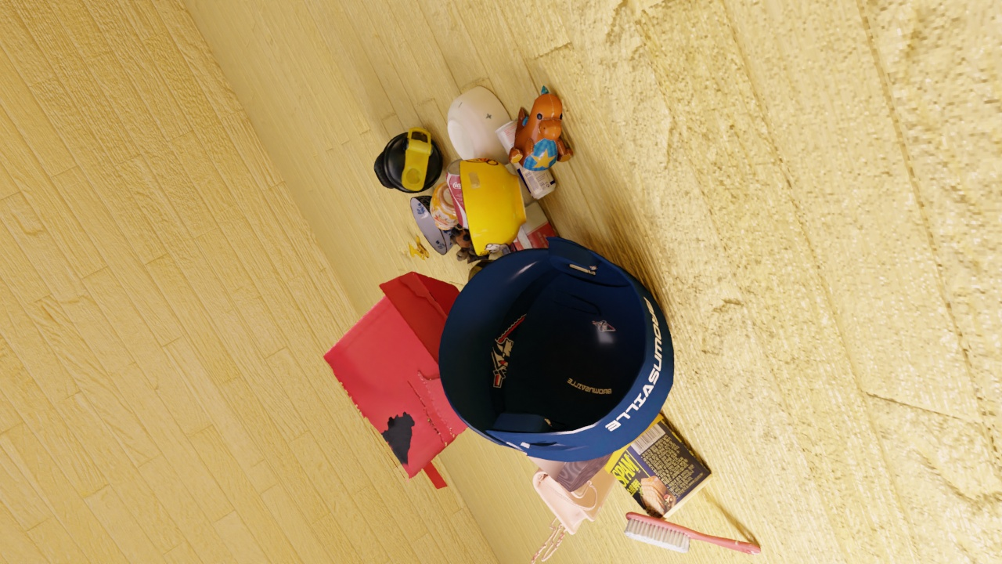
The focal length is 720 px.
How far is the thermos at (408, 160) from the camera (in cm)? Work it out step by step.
Edges: (374, 162), (443, 161)
Physical size parallel to the image plane ~ 11.4 cm
Apparent size = sqrt((443 - 374)**2 + (162 - 161)**2) = 69 px
Depth = focal length * physical size / apparent size = 720 * 11.4 / 69 = 119.0 cm
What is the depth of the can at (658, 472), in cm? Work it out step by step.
Edges: (630, 443), (683, 503)
Physical size parallel to the image plane ~ 10.7 cm
Apparent size = sqrt((683 - 630)**2 + (503 - 443)**2) = 80 px
Depth = focal length * physical size / apparent size = 720 * 10.7 / 80 = 96.3 cm
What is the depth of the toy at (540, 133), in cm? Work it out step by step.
Edges: (542, 86), (542, 170)
Physical size parallel to the image plane ~ 9.0 cm
Apparent size = 170 - 86 = 84 px
Depth = focal length * physical size / apparent size = 720 * 9.0 / 84 = 77.1 cm
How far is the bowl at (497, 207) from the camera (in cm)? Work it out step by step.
Edges: (476, 159), (491, 252)
Physical size parallel to the image plane ~ 11.4 cm
Apparent size = sqrt((491 - 476)**2 + (252 - 159)**2) = 94 px
Depth = focal length * physical size / apparent size = 720 * 11.4 / 94 = 87.3 cm
